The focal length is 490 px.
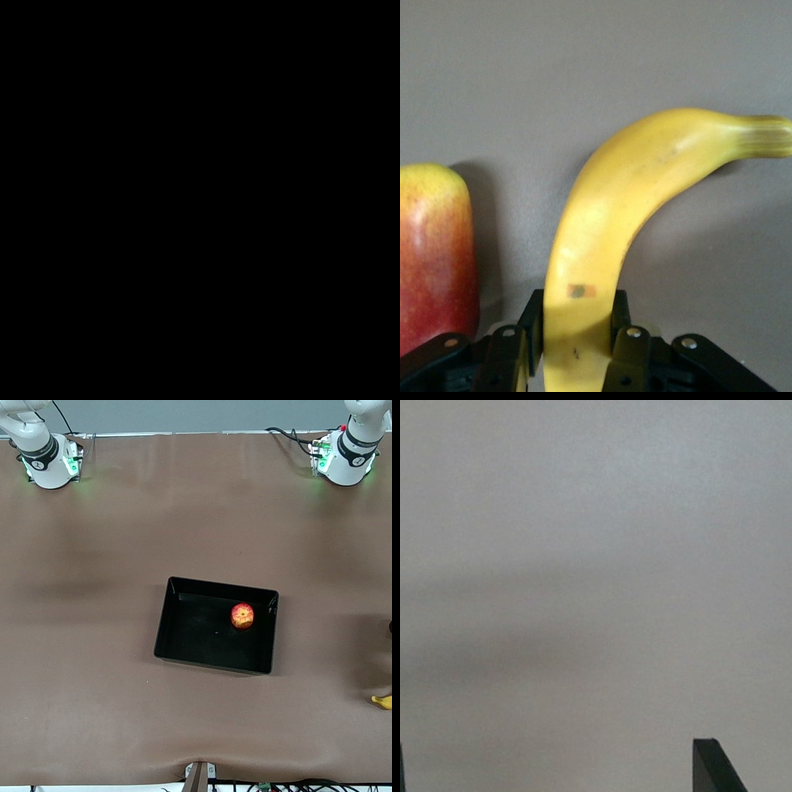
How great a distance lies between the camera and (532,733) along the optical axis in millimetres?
643

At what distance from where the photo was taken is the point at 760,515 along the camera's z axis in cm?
60.0

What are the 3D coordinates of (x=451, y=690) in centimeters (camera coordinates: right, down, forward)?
(-18.6, 12.0, 63.0)

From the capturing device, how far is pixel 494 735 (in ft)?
2.106

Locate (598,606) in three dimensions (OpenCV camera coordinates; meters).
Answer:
(0.003, 0.012, 0.615)

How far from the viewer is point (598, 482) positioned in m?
0.588

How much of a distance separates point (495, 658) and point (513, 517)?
179 millimetres

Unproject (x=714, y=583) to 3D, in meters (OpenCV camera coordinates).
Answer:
(0.146, -0.016, 0.614)

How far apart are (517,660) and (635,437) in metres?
0.312

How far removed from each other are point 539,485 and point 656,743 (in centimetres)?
36.0

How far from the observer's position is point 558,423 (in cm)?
57.5

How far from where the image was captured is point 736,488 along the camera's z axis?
594mm

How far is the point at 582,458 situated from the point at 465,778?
1.440ft

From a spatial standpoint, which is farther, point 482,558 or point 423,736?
point 423,736

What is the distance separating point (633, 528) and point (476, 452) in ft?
0.693

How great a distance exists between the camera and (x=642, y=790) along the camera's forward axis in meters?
0.660

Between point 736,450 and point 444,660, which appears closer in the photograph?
point 736,450

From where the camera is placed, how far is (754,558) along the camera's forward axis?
24.00 inches

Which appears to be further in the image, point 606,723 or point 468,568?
point 606,723

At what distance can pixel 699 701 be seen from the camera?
0.640 metres

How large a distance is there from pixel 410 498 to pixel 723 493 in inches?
15.03
